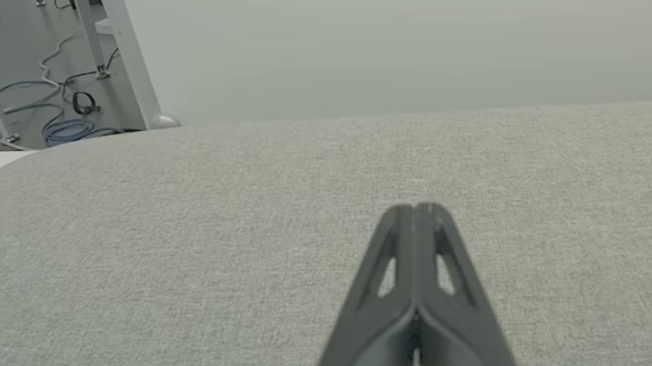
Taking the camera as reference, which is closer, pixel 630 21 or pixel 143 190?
pixel 143 190

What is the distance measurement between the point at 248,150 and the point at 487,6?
352mm

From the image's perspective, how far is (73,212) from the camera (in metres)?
0.413

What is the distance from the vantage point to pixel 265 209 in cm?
36.9

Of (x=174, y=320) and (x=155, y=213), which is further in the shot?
(x=155, y=213)

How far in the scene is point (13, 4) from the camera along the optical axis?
2.572m

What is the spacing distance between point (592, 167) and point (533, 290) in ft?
0.407

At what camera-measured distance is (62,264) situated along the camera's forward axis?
1.183ft

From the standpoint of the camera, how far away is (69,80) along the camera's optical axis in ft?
5.726

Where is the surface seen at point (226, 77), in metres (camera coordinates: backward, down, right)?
(-0.769, -0.139, -0.127)

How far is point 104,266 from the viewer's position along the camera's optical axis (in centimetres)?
35.2

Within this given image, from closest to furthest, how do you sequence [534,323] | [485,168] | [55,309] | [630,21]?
[534,323]
[55,309]
[485,168]
[630,21]

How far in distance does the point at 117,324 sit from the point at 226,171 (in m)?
0.146

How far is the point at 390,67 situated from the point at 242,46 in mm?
188

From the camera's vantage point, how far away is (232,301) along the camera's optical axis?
30.5cm

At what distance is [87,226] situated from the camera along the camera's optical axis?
39.2 cm

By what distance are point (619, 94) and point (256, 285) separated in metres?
0.549

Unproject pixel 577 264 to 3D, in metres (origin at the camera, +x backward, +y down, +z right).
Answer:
(-0.283, 0.042, 0.131)

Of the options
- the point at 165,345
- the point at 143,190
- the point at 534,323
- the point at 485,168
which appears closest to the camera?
the point at 534,323

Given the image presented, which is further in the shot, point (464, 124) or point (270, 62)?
point (270, 62)

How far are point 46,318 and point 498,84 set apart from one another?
550mm

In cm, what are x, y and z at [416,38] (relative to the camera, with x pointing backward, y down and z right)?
(-67.8, -17.5, 11.0)

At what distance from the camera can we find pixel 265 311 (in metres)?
0.295
